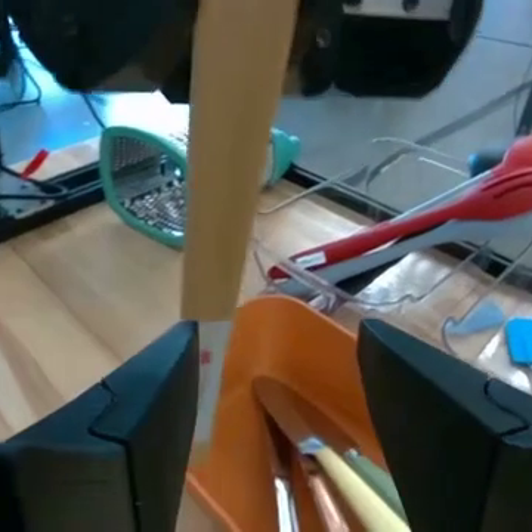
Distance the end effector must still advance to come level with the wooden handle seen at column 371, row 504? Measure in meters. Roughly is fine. 0.10
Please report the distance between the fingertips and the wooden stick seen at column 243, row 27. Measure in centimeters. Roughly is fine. 7
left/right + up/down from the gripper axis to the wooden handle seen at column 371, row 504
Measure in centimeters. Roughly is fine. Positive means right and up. +6, -15
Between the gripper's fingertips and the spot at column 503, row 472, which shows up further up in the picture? the gripper's fingertips
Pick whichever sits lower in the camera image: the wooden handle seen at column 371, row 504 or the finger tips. the wooden handle seen at column 371, row 504
